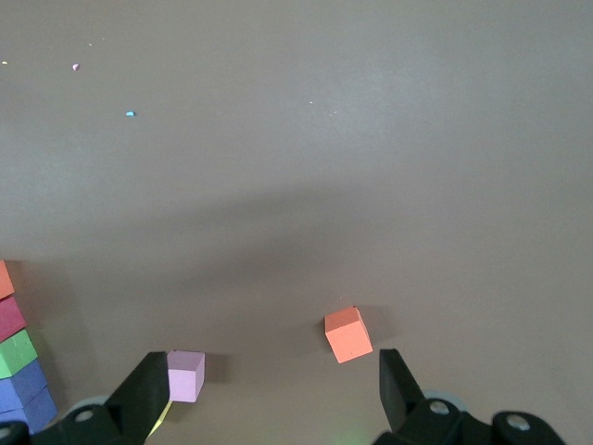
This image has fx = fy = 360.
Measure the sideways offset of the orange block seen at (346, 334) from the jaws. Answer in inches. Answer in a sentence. It comes to 3.6 in to the right.
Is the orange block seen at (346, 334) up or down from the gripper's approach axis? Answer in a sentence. Go down.
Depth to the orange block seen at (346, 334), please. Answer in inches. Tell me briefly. Around 22.7 in.
